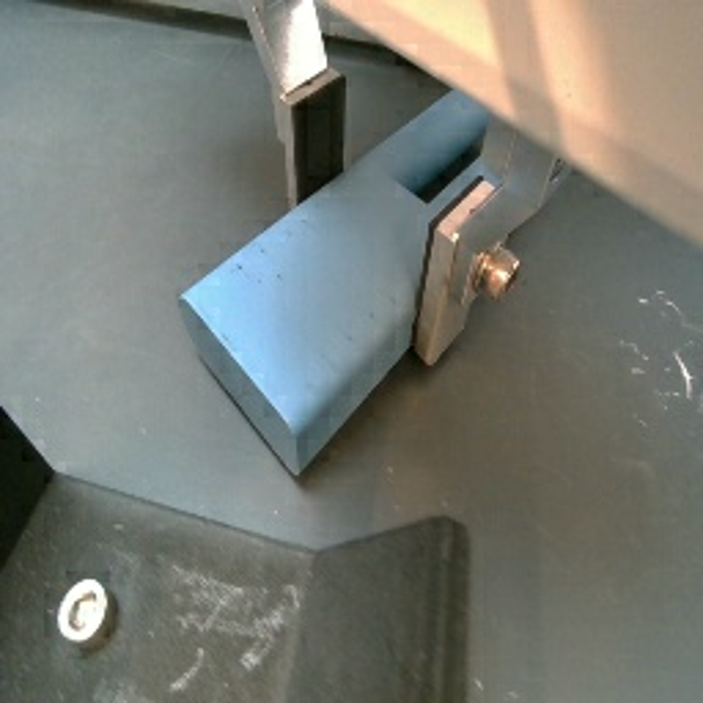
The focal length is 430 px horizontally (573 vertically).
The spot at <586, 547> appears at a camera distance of 11.2 centimetres.
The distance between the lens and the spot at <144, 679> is 9.0 centimetres.
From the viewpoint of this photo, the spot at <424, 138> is 16.4 centimetres away.
